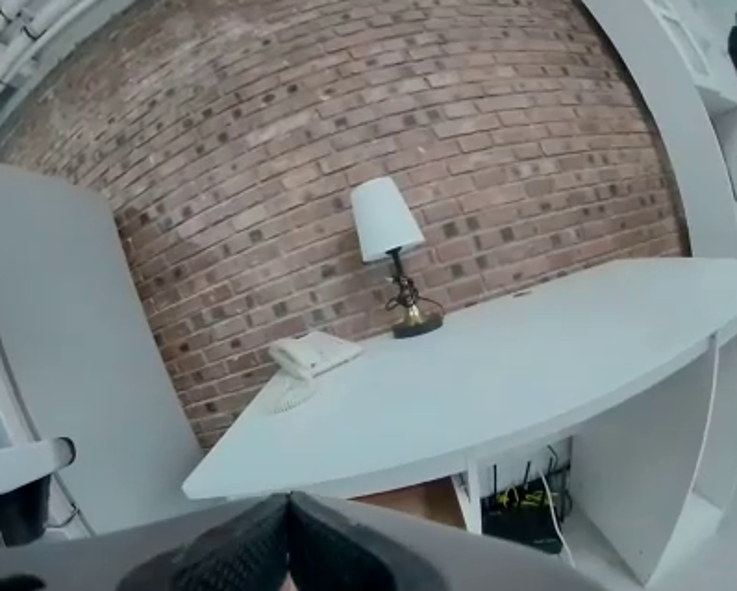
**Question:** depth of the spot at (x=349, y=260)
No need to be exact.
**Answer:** 32 inches from the camera.

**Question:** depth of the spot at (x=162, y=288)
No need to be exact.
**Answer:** 30 inches from the camera.

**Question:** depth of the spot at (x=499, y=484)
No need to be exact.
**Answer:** 32 inches from the camera.

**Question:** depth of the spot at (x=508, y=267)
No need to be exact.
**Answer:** 34 inches from the camera.

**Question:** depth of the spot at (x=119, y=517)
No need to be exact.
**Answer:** 12 inches from the camera.

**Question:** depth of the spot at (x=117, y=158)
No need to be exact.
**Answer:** 29 inches from the camera.

